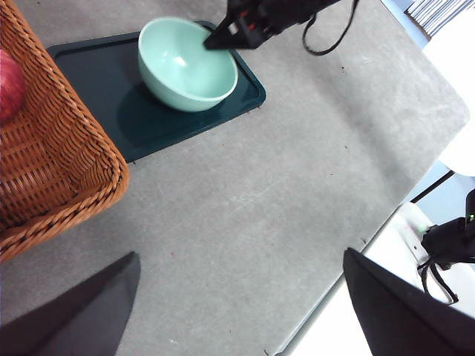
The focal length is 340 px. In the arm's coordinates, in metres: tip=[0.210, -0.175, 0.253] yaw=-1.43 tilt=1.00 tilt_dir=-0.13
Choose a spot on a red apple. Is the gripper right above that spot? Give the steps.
Red apple: pixel (12, 81)
Where the gripper would land: (142, 345)
Offset right in the picture ≈ -0.152 m
Offset up in the picture ≈ 0.181 m
Picture right, in the arm's axes = (cos(yaw), sin(yaw)) = (cos(-1.43), sin(-1.43)) = (0.140, -0.990)
Picture up, in the arm's axes = (-sin(yaw), cos(yaw)) = (0.990, 0.140)
Move = offset right × picture right + offset up × picture up = -0.152 × (0.140, -0.990) + 0.181 × (0.990, 0.140) = (0.158, 0.176) m
Goal = tip + move = (0.210, -0.175) + (0.158, 0.176) = (0.368, 0.001) m
Distance to move = √(0.158² + 0.176²) = 0.237 m
Lined up (within 0.02 m)? 0.237 ≥ 0.02, so no
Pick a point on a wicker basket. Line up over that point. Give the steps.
Wicker basket: pixel (63, 170)
Where the gripper would land: (142, 345)
Offset right in the picture ≈ -0.104 m
Offset up in the picture ≈ 0.146 m
Picture right, in the arm's axes = (cos(yaw), sin(yaw)) = (cos(-1.43), sin(-1.43)) = (0.140, -0.990)
Picture up, in the arm's axes = (-sin(yaw), cos(yaw)) = (0.990, 0.140)
Move = offset right × picture right + offset up × picture up = -0.104 × (0.140, -0.990) + 0.146 × (0.990, 0.140) = (0.130, 0.123) m
Goal = tip + move = (0.210, -0.175) + (0.130, 0.123) = (0.340, -0.052) m
Distance to move = √(0.130² + 0.123²) = 0.179 m
Lined up already (within 0.02 m)? 0.179 ≥ 0.02, so no
